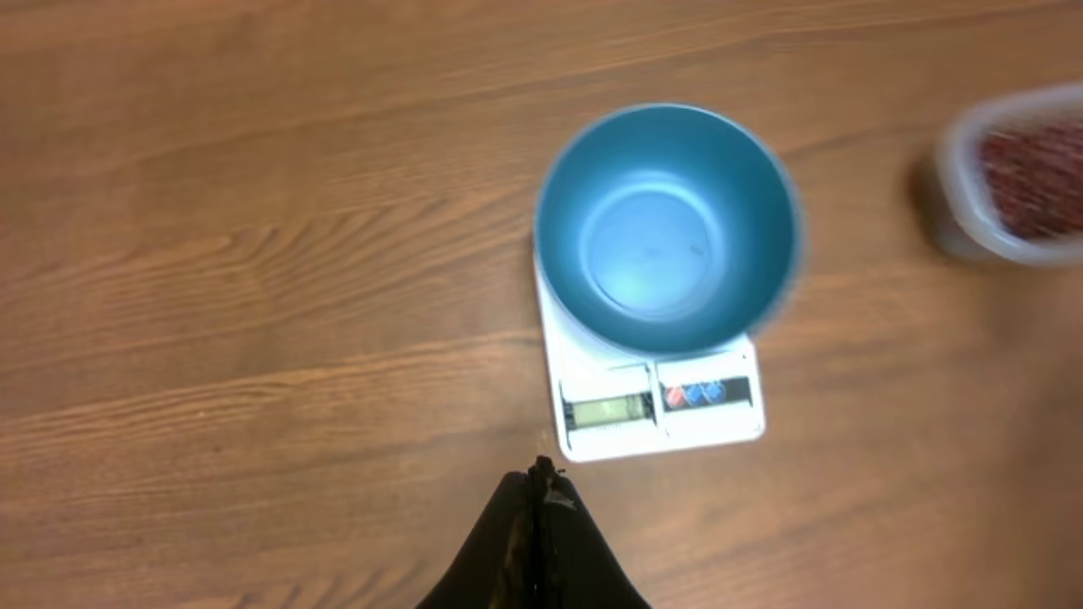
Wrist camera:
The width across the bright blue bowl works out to 16.8 centimeters.
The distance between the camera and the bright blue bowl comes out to 42.0 centimeters.
